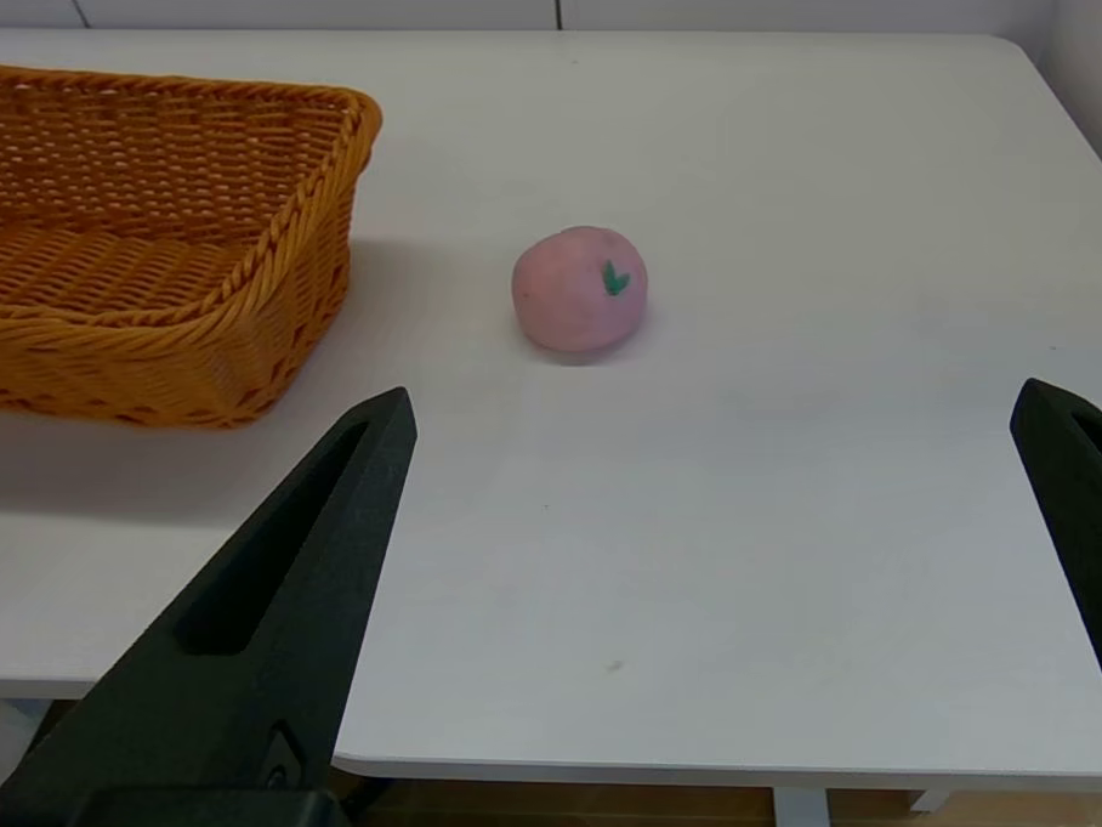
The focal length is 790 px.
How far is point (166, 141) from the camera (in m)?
0.392
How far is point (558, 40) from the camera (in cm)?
61.7
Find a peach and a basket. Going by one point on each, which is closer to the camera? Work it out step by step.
Peach: at (579, 289), depth ≈ 33.7 cm
Basket: at (106, 244), depth ≈ 41.2 cm
Comparison: 33.7 < 41.2
Closer to the camera: peach
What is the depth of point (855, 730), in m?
0.248
